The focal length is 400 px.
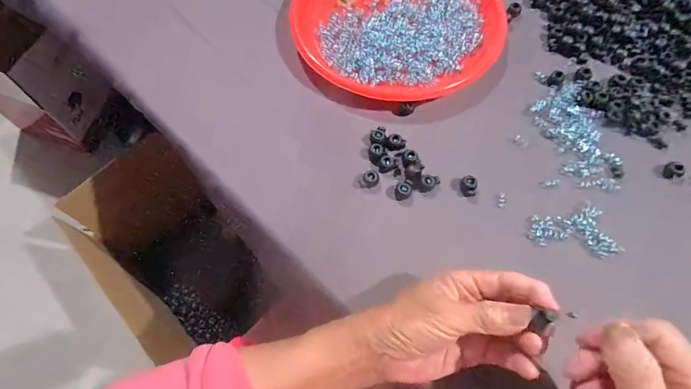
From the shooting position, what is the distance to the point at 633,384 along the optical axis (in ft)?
0.759

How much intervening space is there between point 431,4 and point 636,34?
21.6 centimetres

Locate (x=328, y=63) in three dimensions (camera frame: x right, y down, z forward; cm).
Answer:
(-2.0, -14.0, 42.9)

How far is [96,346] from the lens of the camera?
98.8 centimetres

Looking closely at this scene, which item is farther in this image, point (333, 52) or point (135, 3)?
point (135, 3)

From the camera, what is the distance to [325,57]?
1.424 ft

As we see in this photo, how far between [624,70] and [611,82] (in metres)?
0.023

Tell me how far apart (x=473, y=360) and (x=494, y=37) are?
0.329 meters

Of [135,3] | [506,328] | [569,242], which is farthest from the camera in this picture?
[135,3]

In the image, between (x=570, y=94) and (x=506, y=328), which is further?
(x=570, y=94)

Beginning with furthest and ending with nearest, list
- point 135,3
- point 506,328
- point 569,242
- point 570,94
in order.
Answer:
point 135,3 > point 570,94 > point 569,242 > point 506,328

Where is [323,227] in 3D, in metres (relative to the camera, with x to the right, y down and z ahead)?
(-0.023, 0.033, 0.395)

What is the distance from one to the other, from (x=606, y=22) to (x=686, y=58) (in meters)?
0.084

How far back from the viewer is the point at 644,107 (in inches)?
16.51

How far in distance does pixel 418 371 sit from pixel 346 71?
29.5cm

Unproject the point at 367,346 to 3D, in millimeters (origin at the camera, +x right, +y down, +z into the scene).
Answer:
(15, 109, 287)

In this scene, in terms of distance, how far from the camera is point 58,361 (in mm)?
916

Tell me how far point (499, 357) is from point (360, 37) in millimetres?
341

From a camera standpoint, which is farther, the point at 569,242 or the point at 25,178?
the point at 25,178

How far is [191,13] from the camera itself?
55.7cm

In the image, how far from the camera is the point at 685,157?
40.3 cm

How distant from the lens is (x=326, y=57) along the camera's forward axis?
1.421 ft

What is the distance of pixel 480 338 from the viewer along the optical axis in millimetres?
303
